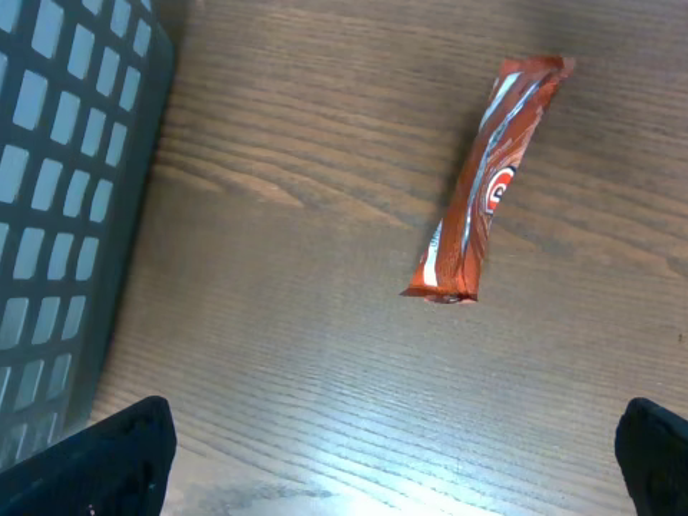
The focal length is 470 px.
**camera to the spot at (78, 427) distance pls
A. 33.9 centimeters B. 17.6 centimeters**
A. 33.9 centimeters

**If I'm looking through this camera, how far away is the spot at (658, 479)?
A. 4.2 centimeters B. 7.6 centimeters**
B. 7.6 centimeters

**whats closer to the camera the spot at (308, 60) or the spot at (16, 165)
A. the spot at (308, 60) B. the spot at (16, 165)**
B. the spot at (16, 165)

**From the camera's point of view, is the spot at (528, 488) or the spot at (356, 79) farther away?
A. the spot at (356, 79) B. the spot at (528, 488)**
A. the spot at (356, 79)

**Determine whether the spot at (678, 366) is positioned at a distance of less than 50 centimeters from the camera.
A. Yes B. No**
A. Yes

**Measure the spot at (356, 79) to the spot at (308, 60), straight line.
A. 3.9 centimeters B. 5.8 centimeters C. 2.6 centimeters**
A. 3.9 centimeters

